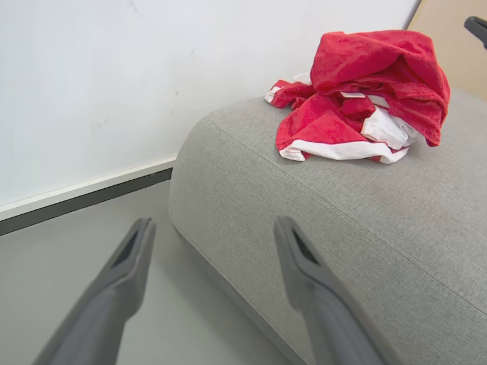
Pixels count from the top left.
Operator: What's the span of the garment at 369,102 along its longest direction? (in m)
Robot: About 0.25 m.
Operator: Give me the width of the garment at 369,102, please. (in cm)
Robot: Probably around 16 cm.
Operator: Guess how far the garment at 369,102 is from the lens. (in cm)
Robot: 39 cm from the camera.
